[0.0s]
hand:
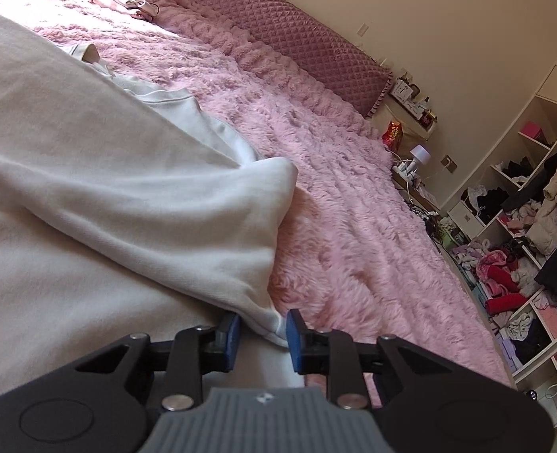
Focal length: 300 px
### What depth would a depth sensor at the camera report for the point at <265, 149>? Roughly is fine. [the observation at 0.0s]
0.4 m

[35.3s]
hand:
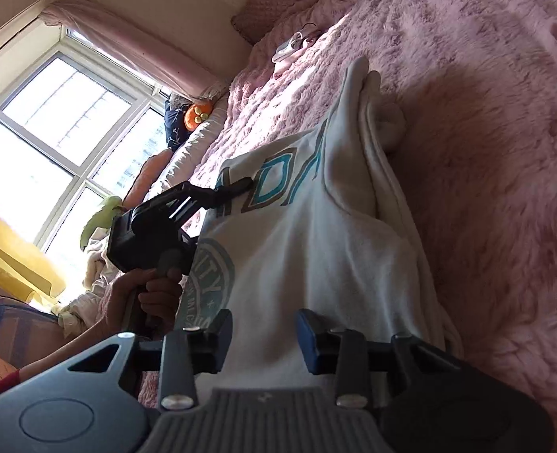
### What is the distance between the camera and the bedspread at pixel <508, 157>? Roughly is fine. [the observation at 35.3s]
0.1 m

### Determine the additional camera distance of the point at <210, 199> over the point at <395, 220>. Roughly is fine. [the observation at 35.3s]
0.2 m

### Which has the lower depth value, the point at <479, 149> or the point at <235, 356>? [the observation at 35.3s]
the point at <479, 149>

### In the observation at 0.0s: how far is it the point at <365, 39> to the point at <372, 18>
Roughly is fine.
0.2 m

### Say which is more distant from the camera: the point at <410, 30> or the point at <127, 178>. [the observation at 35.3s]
the point at <127, 178>

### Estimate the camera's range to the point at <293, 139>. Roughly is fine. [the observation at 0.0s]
0.5 m

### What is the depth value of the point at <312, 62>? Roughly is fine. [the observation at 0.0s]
1.7 m

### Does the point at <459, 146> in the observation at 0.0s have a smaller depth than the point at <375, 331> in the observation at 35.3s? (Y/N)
N

